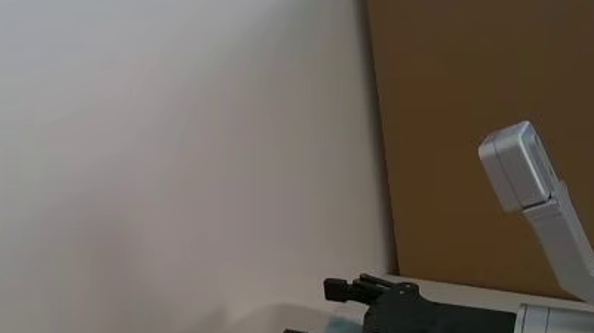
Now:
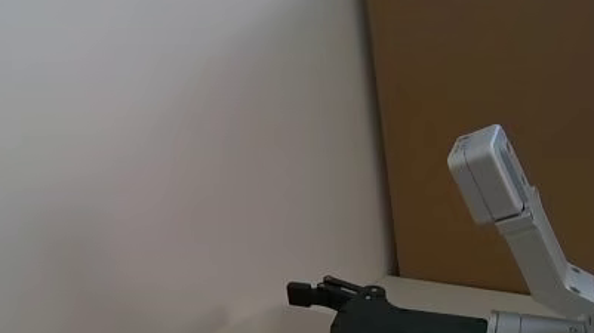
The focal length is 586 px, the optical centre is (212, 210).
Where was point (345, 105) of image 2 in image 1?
[345, 104]
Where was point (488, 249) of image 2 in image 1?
[488, 248]
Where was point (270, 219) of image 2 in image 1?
[270, 219]
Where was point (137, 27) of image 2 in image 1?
[136, 26]
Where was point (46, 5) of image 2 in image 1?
[45, 3]
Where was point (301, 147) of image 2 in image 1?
[301, 146]
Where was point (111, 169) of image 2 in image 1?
[111, 168]
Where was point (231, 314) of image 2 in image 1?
[231, 313]
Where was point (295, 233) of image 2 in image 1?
[295, 232]
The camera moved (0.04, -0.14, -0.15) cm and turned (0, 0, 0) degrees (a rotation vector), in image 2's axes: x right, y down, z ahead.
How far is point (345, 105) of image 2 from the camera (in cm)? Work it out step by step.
Same point in image 1: (345, 104)
Lens distortion: small
With the camera's turn undone = (345, 104) rotated by (0, 0, 0) degrees = (345, 104)
Shift in y = 104 − 105 = -1 px, too small to triangulate
Depth ≈ 86.8 cm
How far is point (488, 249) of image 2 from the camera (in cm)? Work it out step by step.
Same point in image 1: (488, 248)
Lens distortion: small
With the camera's turn undone = (488, 248) rotated by (0, 0, 0) degrees = (488, 248)
Shift in y = 248 − 249 = -1 px, too small to triangulate
Depth ≈ 83.0 cm
